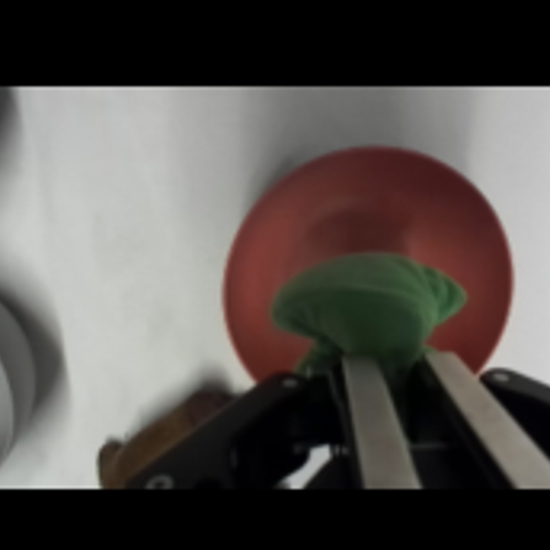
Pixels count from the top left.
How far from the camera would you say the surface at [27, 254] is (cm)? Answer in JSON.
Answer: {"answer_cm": 28.4}
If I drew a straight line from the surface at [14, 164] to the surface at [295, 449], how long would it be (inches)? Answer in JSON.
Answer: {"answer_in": 10.8}
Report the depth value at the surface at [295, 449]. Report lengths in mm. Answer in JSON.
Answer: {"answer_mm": 106}
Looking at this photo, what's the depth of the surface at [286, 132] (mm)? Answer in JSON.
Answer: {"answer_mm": 265}
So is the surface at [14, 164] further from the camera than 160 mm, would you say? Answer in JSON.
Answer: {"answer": true}
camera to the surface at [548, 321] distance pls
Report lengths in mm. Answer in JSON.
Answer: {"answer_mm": 287}
